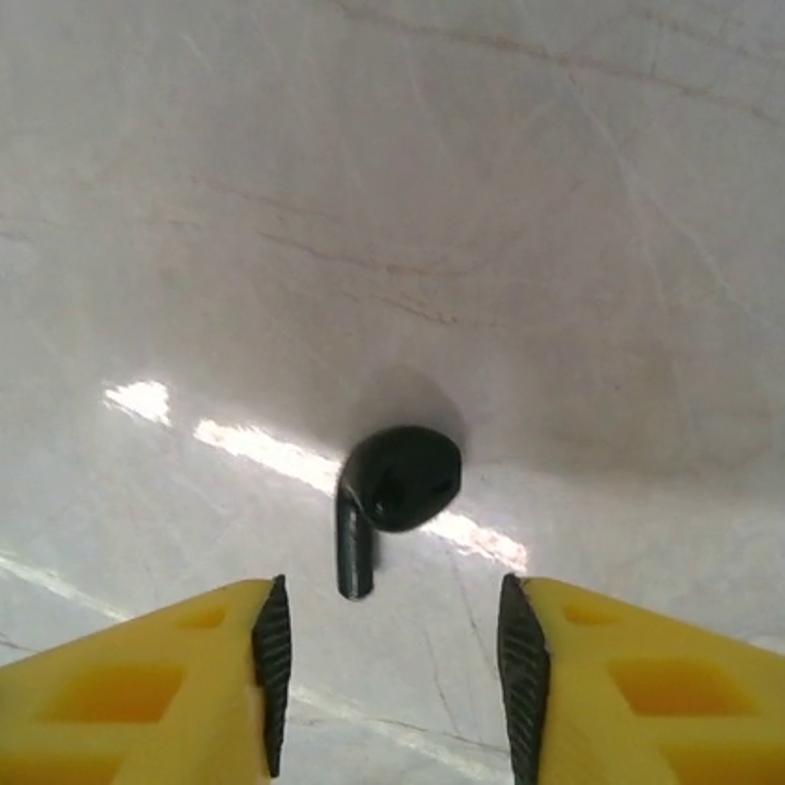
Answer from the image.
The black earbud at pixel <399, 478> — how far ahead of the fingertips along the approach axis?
Roughly 17 mm ahead of the tips.
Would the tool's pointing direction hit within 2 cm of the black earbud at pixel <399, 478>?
yes
